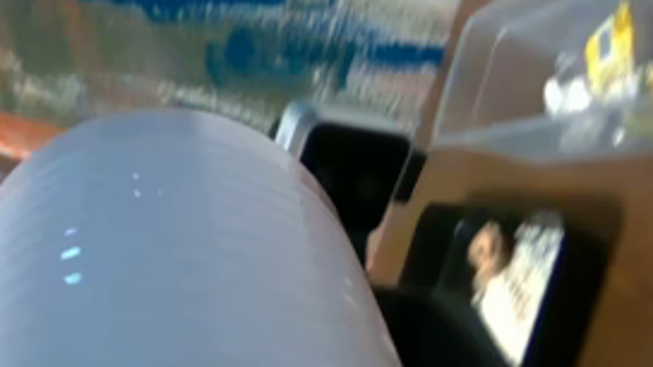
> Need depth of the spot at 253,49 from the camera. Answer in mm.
1053
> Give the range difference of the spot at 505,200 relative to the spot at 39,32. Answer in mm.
-157
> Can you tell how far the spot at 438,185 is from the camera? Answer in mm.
974
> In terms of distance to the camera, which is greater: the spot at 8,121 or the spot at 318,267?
spot at 8,121
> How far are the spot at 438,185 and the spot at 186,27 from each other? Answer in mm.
383
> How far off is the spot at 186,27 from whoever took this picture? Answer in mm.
1028
